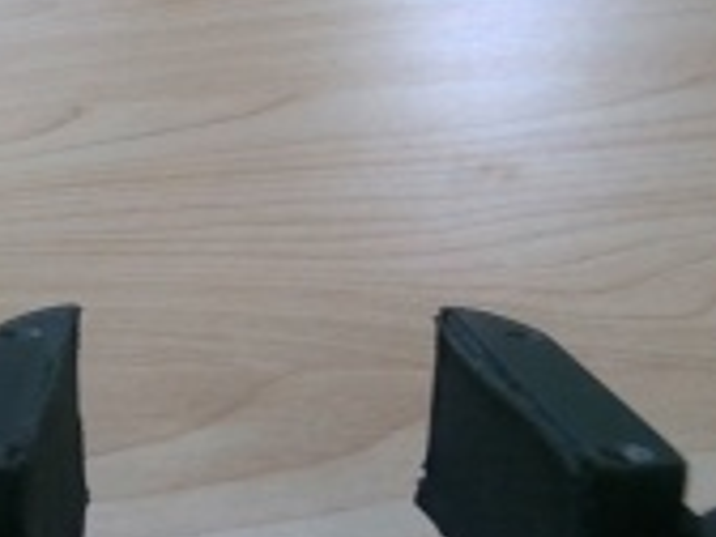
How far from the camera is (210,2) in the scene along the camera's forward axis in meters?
0.306

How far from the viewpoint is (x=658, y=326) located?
0.704ft

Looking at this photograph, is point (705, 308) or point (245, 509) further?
point (705, 308)

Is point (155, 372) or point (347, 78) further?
point (347, 78)

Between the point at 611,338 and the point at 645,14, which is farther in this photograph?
the point at 645,14

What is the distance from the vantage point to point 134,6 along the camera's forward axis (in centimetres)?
30.8

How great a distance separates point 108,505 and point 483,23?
17.9 centimetres

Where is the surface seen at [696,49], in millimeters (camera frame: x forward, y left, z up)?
(273, -88, 58)

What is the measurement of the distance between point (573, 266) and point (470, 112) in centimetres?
5.8

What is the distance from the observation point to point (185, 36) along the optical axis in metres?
0.295

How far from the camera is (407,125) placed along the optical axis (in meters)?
0.261

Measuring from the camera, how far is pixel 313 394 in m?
0.206

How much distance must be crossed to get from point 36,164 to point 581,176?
14.8 centimetres

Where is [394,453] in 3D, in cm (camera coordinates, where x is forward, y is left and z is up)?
(19.6, -0.7, -3.9)

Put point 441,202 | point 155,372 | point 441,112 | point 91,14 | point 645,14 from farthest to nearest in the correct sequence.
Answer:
point 91,14, point 645,14, point 441,112, point 441,202, point 155,372

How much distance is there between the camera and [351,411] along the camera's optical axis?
203 mm

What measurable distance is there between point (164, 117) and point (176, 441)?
4.34 inches

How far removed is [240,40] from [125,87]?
3.9cm

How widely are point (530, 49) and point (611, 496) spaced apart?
21.8 centimetres

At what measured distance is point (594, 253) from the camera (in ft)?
0.749

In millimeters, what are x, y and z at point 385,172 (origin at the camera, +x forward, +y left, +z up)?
(250, -6, 25)

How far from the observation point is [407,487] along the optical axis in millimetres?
191

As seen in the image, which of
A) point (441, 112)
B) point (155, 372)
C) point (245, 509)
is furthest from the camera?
point (441, 112)
